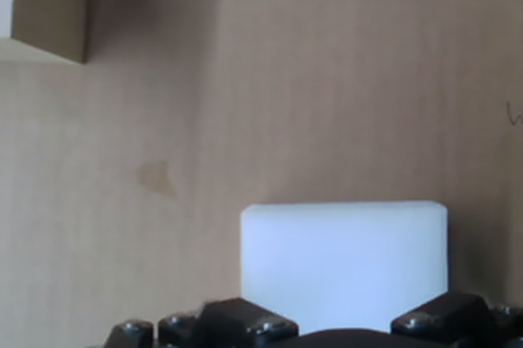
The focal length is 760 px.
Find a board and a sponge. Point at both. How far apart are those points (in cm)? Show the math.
Board: at (490, 49), depth: about 28.7 cm
Sponge: at (343, 259), depth: about 24.7 cm
Gap across the image: about 8.9 cm
Depth gap = 28.7 - 24.7 = 4.0 cm
Total distance = sqrt(gap across the image^2 + depth gap^2) = sqrt(8.9^2 + 4.0^2) = 9.8 cm
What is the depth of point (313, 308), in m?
0.24
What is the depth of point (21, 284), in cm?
28.0
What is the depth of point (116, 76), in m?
0.29
